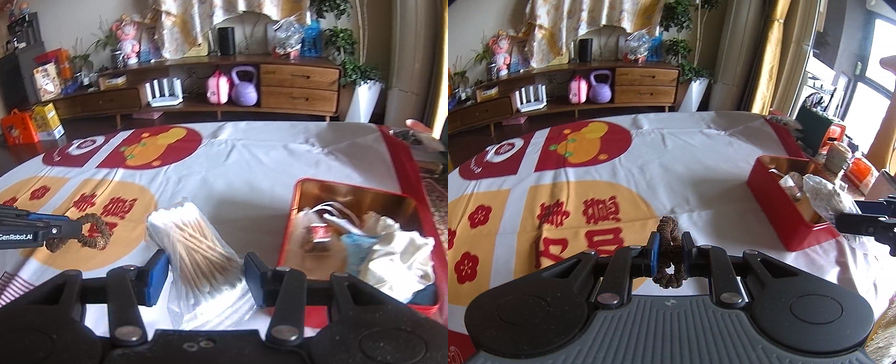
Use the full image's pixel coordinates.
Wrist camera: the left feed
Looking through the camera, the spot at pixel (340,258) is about twenty-five centimetres away.
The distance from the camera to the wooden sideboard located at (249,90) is one hundred sixty-seven centimetres.
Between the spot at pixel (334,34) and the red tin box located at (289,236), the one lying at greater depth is the spot at pixel (334,34).
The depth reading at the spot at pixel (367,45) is one hundred forty-five centimetres.
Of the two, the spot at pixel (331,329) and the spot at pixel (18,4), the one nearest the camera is the spot at pixel (331,329).
